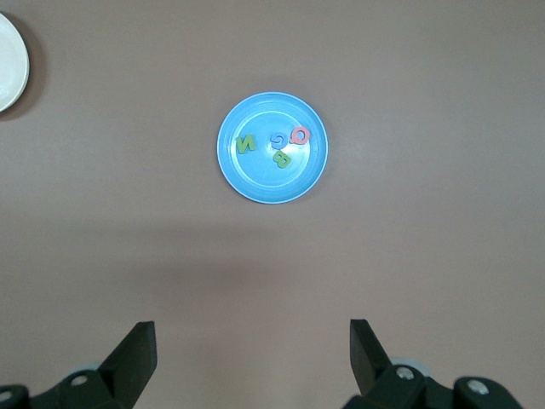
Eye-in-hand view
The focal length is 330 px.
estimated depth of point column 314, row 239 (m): 0.624
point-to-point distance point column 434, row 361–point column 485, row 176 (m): 0.369
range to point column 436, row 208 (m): 0.616
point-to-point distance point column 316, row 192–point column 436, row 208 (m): 0.228
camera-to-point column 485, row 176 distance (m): 0.610
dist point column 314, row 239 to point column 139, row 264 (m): 0.340
